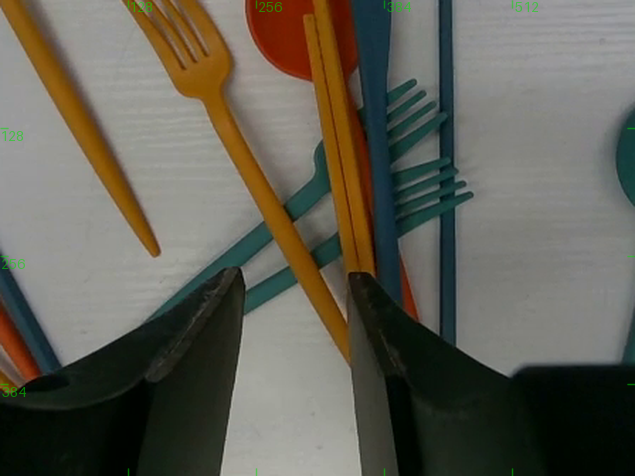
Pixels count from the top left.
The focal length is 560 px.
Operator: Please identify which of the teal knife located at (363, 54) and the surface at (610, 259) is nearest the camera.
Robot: the teal knife located at (363, 54)
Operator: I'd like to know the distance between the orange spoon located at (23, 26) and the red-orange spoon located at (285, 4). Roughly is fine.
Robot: roughly 9 centimeters
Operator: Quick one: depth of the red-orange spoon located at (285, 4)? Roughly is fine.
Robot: roughly 17 centimeters
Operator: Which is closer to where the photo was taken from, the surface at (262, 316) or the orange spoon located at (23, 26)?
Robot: the orange spoon located at (23, 26)
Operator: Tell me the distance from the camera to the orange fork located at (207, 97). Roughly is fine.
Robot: roughly 19 centimeters
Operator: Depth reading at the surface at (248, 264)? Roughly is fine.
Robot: roughly 21 centimeters
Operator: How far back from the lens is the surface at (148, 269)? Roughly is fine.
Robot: roughly 22 centimeters
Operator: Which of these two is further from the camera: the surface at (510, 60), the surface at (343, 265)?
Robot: the surface at (343, 265)
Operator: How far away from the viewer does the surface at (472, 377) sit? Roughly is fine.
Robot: roughly 8 centimeters
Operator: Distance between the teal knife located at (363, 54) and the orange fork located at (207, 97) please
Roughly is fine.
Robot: roughly 5 centimeters
